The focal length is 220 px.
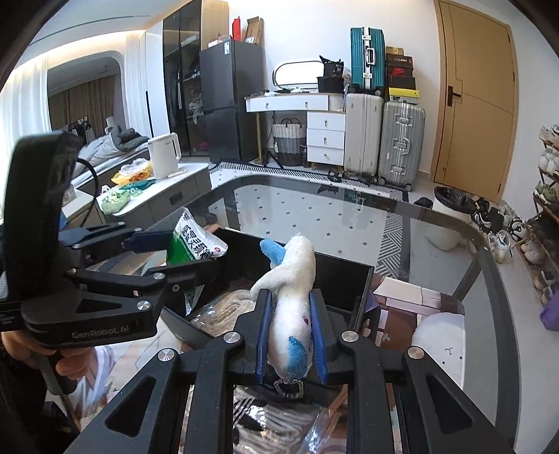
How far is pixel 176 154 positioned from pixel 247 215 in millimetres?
885

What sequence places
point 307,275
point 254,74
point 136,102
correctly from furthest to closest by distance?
point 136,102 > point 254,74 > point 307,275

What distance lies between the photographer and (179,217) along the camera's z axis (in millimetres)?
189

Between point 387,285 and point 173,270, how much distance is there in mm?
252

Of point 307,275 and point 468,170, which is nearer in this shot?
point 307,275

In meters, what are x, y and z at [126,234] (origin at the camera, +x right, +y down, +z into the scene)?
(-0.134, 0.004, 0.157)

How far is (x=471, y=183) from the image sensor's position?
159.6 centimetres

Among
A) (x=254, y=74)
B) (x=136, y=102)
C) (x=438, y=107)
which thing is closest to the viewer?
(x=438, y=107)

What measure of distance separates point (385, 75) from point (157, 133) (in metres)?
3.115

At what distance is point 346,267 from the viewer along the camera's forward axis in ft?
0.634

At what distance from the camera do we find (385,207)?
1.568ft

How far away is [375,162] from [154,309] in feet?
6.246

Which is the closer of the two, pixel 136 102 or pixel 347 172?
pixel 347 172

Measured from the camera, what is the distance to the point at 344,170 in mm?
1863

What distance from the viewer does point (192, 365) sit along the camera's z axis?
0.062 m

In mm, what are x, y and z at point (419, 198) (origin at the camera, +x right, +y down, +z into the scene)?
(1064, -235, 1410)

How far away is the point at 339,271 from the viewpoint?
7.82 inches

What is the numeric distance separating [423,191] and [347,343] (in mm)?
2036

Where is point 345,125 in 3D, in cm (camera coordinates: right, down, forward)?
(54.3, -86.3, 163.1)

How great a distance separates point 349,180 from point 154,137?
9.747 feet

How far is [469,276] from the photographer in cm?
25.7

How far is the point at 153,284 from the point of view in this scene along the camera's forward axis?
0.350 ft

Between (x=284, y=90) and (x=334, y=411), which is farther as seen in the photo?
(x=284, y=90)
